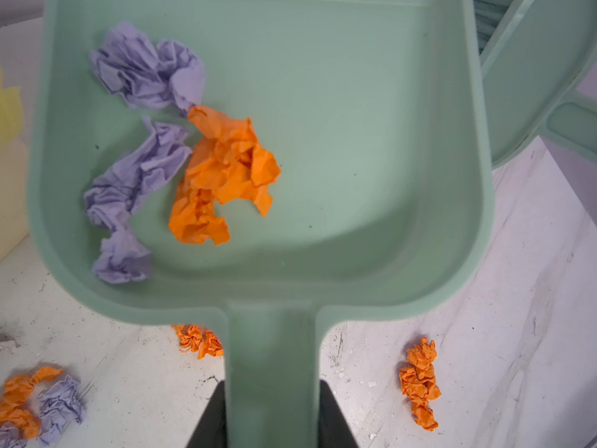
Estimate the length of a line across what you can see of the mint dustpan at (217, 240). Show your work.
Physical size: about 12.7 cm
Edges: (35, 240), (487, 240)
Size in pixels = 487 - 35 = 452 px
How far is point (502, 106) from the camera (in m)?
0.173
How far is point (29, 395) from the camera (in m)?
0.253
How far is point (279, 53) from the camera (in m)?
0.114
